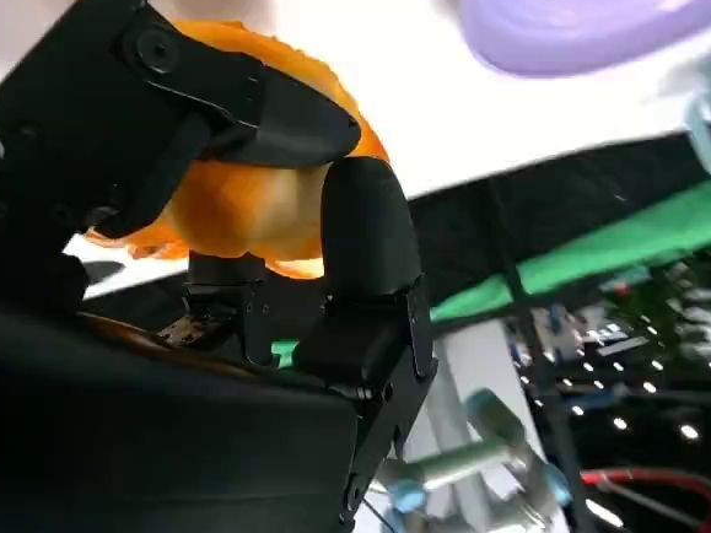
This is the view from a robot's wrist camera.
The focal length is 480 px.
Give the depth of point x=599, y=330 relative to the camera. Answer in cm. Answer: 418.5 cm, roughly.
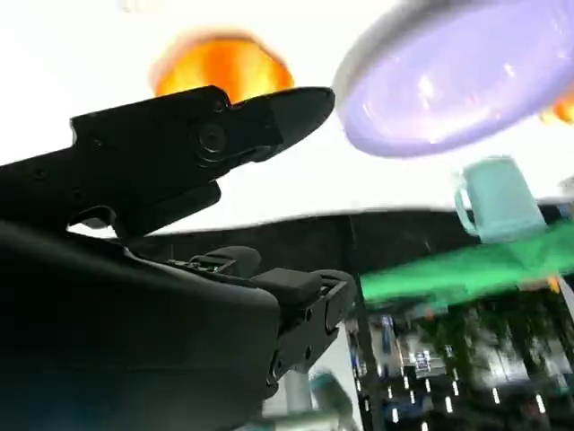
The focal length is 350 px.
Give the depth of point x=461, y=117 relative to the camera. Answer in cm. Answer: 34.3 cm, roughly.
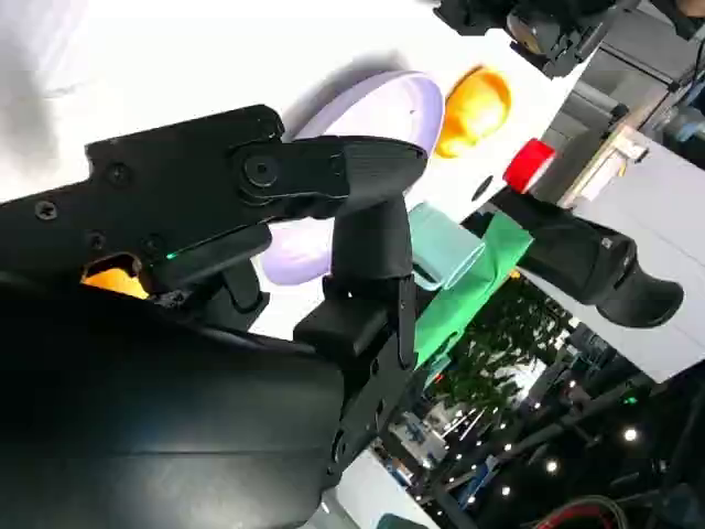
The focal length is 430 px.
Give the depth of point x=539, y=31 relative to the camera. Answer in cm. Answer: 21.6 cm, roughly.
